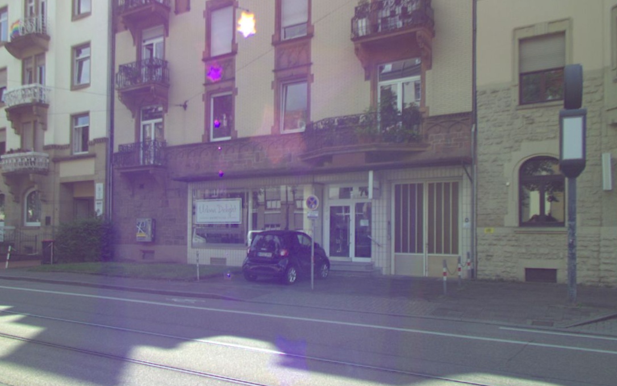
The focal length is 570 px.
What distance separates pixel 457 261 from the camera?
61.7 ft

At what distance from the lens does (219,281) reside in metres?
17.7

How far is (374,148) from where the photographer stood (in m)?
19.0

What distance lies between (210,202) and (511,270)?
49.0 feet

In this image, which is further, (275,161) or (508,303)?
(275,161)

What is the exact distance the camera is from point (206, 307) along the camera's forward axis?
12.6 m

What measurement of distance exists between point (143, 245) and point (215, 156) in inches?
212

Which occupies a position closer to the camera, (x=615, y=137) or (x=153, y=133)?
(x=615, y=137)

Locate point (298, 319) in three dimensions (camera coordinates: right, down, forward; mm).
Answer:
(-217, 2398, 11090)

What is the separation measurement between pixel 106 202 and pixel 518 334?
67.6 ft

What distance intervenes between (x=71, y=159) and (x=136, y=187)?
5.14m

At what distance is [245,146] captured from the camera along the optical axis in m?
22.5

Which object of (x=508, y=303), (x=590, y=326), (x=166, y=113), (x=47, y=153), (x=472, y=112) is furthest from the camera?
(x=47, y=153)

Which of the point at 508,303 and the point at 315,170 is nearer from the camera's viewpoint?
the point at 508,303

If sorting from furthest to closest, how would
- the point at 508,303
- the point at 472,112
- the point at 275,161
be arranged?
the point at 275,161
the point at 472,112
the point at 508,303

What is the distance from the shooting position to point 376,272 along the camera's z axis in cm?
1950

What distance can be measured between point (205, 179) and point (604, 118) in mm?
13220

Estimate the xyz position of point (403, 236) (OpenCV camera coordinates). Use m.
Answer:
(3.08, 1.43, 19.64)

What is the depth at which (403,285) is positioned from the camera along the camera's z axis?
17.5 meters

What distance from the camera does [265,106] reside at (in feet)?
73.1

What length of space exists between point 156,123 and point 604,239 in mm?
17688

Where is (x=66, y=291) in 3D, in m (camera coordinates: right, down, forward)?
(-6.93, 2.74, 15.38)

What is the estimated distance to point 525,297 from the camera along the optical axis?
576 inches
